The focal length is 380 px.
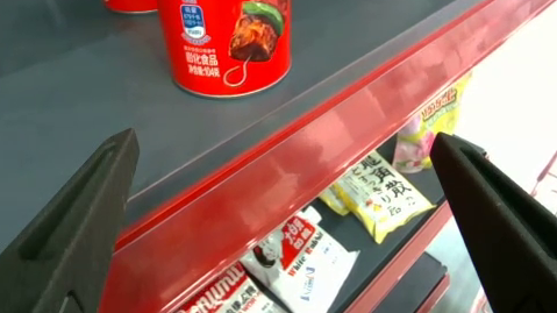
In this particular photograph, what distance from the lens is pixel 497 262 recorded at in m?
0.096

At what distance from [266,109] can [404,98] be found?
0.094 meters

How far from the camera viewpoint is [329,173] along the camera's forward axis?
7.91 inches

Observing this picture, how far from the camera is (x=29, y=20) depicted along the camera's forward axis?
273 millimetres

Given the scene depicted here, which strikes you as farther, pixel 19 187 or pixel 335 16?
pixel 335 16

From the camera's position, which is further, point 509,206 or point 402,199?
point 402,199

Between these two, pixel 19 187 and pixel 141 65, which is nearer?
pixel 19 187

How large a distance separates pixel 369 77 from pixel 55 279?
0.592ft

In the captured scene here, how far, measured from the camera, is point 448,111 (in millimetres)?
694

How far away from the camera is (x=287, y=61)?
20.5 cm

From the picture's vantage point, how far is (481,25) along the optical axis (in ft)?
0.931

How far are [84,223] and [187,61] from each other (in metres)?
0.118

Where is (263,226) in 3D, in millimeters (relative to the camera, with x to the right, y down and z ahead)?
(-7, 32, 177)

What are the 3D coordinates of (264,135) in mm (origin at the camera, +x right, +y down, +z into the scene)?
(-6, -10, 175)

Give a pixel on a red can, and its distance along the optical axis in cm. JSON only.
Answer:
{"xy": [225, 15], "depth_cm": 16.6}

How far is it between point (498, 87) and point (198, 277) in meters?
1.972

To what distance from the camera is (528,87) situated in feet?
5.909

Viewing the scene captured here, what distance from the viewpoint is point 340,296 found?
0.556m
